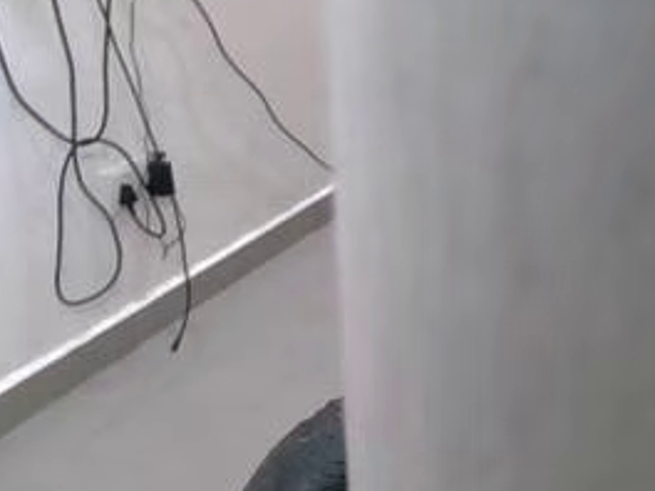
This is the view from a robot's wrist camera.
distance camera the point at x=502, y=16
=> roughly 1.9 inches
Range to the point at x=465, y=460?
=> roughly 2.2 inches
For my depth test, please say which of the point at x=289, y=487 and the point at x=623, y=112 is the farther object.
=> the point at x=289, y=487
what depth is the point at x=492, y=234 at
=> roughly 2.0 inches
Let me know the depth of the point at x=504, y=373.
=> roughly 2.1 inches
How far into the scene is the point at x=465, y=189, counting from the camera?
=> roughly 2.0 inches
